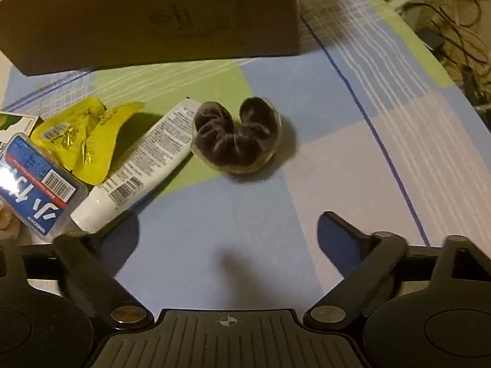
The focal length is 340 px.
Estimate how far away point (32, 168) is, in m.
0.234
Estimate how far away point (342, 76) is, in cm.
27.0
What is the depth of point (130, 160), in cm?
25.4
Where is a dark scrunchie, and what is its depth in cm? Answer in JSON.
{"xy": [236, 136], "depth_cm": 21.8}
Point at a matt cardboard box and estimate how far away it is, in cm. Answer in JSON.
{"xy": [156, 20], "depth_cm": 27.5}
